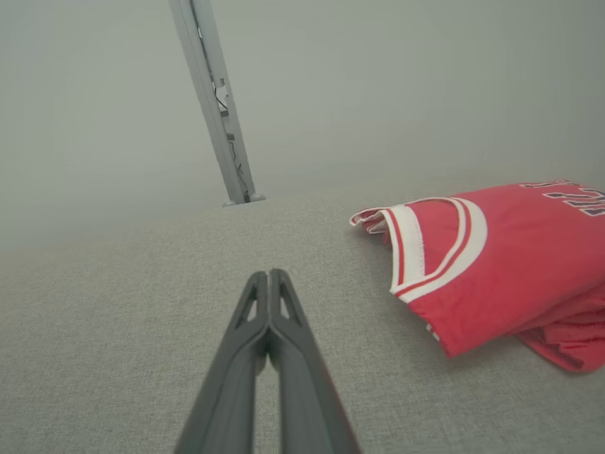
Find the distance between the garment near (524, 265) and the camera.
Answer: About 208 mm
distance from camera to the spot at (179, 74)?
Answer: About 626 mm
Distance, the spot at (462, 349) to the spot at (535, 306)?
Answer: About 50 mm
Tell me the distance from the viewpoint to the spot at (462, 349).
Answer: About 181 mm
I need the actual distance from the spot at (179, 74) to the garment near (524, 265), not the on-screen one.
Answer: About 660 mm
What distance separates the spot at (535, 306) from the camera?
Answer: About 188 mm
